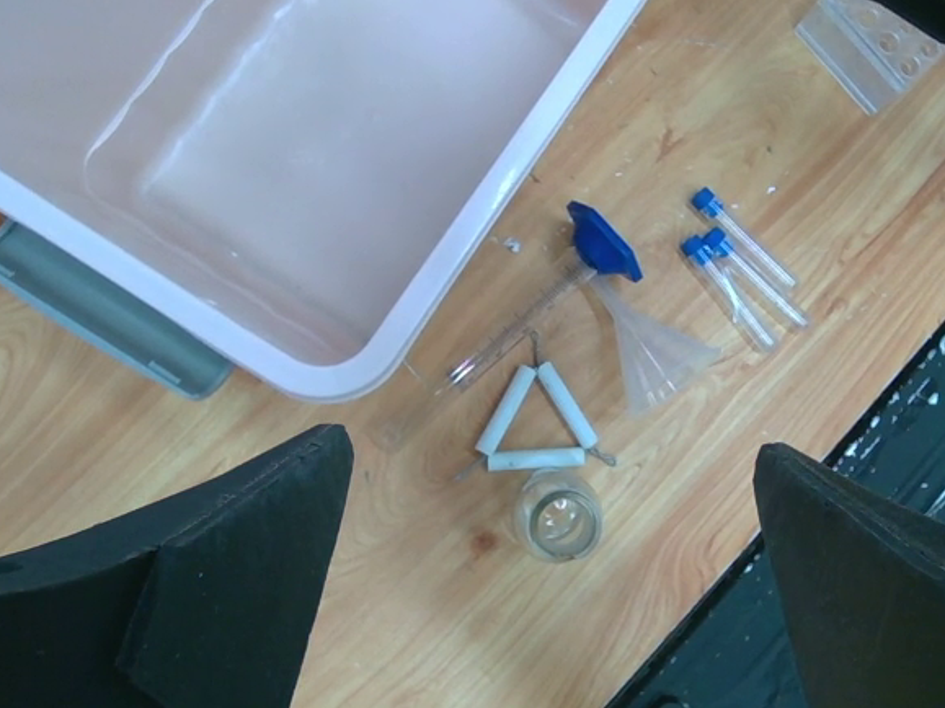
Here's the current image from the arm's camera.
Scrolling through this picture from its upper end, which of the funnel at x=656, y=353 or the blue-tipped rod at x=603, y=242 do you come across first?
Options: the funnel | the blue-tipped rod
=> the blue-tipped rod
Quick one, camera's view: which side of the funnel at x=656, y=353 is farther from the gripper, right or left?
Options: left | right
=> right
